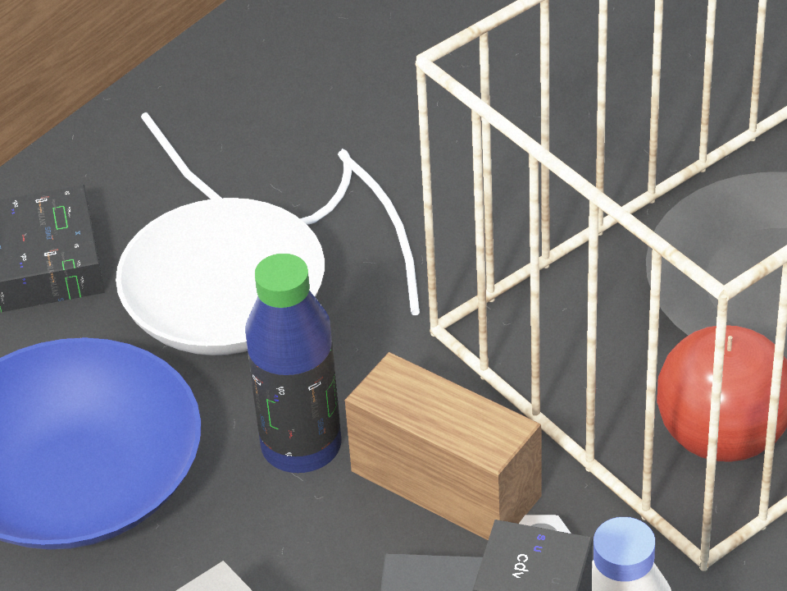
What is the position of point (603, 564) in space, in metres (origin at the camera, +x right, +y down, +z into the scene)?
(0.103, 0.131, 1.154)

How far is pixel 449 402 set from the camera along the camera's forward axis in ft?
4.409

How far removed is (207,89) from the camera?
1.647m

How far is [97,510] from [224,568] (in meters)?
0.135

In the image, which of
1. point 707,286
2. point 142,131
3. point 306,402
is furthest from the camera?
point 142,131

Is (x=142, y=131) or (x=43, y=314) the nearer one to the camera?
(x=43, y=314)

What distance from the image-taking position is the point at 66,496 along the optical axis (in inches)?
54.69

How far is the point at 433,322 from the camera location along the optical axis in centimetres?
146.2

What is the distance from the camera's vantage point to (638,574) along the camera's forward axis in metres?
1.154

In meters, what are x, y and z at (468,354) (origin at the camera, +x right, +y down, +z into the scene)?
(0.046, 0.036, 1.447)

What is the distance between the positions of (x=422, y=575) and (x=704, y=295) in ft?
0.981

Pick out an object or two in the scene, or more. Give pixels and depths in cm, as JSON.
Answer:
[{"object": "bottle", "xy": [292, 368], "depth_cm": 133.3}]

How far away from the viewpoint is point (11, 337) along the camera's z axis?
1488 mm

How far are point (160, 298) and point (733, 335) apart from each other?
36.9 centimetres

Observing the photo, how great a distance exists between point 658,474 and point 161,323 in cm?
32.6

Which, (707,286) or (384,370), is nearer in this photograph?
(707,286)

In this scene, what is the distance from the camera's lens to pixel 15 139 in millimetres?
1925

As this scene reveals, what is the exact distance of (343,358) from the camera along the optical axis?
1.461 metres
